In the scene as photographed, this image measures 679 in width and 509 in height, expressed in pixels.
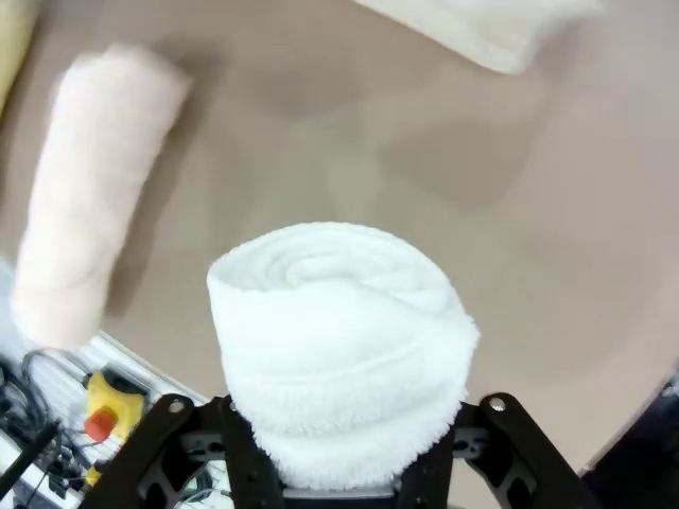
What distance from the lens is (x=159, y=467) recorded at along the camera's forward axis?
0.084 metres

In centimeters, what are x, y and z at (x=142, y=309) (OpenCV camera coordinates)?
(-15.6, 3.7, 27.5)

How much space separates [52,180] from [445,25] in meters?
0.248

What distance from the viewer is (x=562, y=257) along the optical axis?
0.241 metres

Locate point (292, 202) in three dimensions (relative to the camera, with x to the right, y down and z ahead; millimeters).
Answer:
(-31, -38, 242)

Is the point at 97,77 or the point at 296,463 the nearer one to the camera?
the point at 296,463

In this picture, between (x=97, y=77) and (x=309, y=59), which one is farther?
(x=309, y=59)

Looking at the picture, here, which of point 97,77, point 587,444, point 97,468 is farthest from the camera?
point 97,468

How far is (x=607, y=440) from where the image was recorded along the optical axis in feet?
0.954

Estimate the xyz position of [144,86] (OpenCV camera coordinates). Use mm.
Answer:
(-106, -95, 174)

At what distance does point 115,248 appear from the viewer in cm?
22.6

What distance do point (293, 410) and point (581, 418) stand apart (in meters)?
0.322

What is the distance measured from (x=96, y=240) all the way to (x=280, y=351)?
7.24 inches

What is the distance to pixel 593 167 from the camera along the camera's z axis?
0.220 meters

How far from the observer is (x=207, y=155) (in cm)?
23.7

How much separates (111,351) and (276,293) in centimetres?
49.6

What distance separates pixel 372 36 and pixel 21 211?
32.5cm

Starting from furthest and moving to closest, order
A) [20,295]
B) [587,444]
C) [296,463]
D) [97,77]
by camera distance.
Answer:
[587,444] > [20,295] > [97,77] > [296,463]

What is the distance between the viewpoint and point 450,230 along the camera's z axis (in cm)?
24.1

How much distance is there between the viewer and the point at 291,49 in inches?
8.37

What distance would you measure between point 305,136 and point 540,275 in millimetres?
185

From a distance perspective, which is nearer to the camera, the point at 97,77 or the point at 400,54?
the point at 97,77

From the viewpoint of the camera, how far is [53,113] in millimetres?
168
